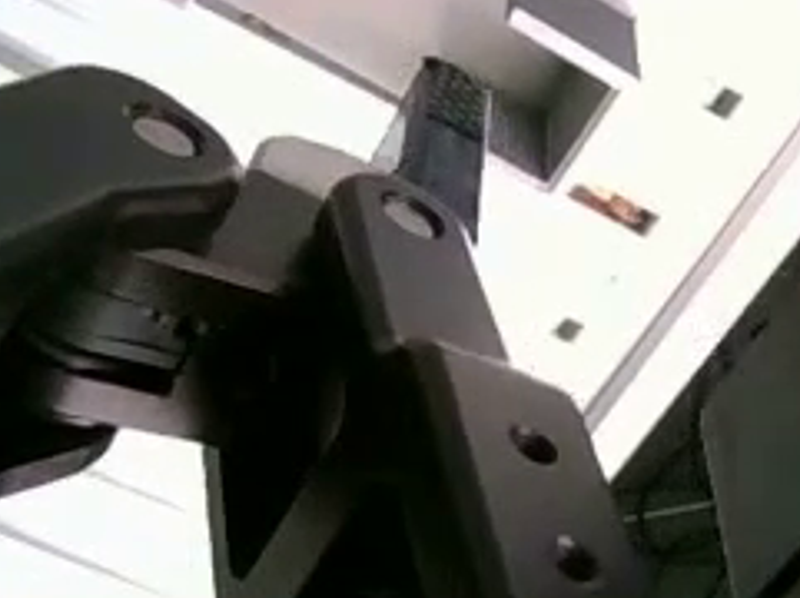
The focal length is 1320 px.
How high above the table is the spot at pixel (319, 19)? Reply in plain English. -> It's 0.0 cm up.
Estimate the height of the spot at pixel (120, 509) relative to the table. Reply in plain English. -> It's 0.0 cm up.
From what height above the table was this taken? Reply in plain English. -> The camera is at 32.2 cm.
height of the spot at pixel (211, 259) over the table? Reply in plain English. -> Its height is 22.8 cm.
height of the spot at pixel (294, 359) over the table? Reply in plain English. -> It's 22.9 cm up.
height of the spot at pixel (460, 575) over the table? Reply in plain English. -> Its height is 26.3 cm.
